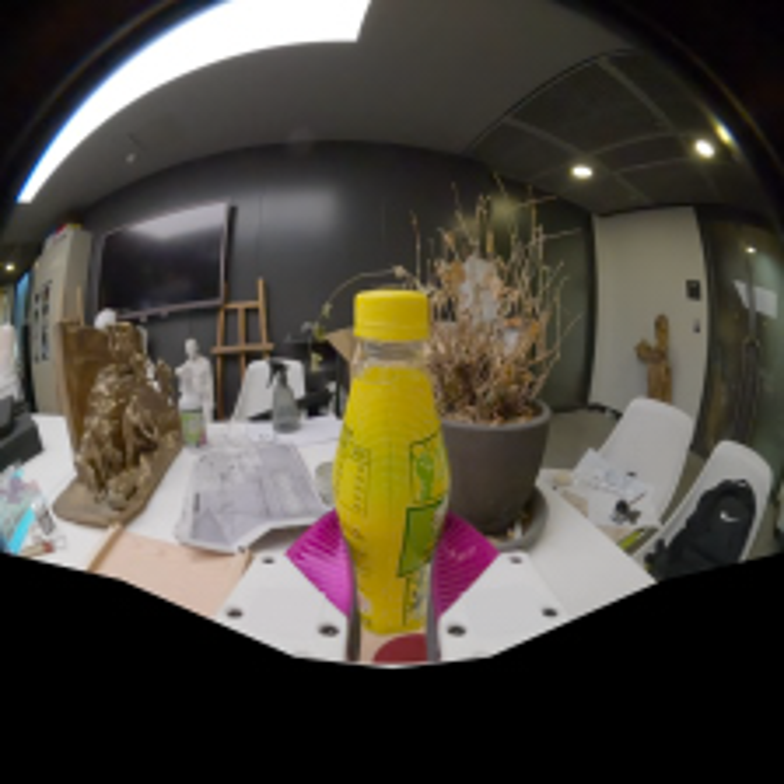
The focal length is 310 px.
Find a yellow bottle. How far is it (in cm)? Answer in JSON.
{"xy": [390, 477], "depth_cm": 10.3}
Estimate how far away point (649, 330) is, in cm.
254.0
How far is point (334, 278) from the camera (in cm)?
229.4
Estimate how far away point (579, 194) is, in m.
2.49
